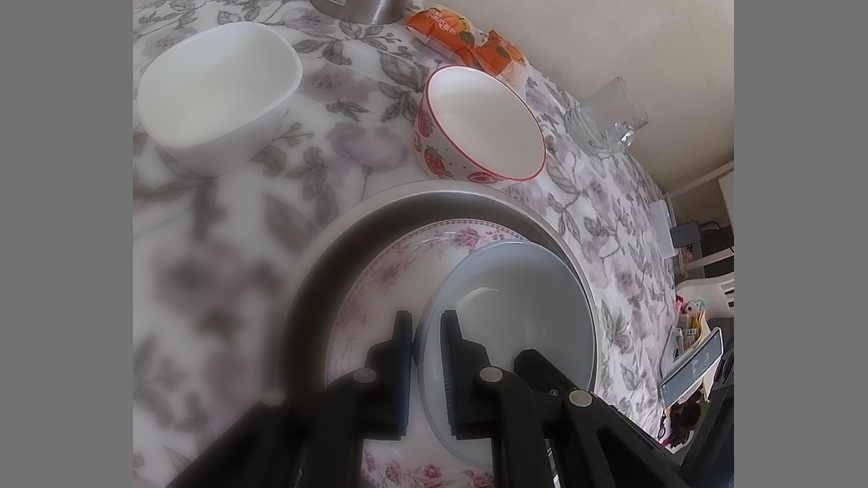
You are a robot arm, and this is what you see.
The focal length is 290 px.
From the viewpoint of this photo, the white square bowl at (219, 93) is 6.6 in away.
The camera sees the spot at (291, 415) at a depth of 2.5 in.
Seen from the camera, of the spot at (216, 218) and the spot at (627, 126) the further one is the spot at (627, 126).
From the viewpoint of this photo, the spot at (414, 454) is 5.4 in away.
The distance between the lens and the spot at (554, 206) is 12.0 in.
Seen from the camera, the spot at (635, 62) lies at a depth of 13.8 in.
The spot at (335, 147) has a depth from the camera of 8.2 in.
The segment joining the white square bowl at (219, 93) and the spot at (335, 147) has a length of 4.6 in.
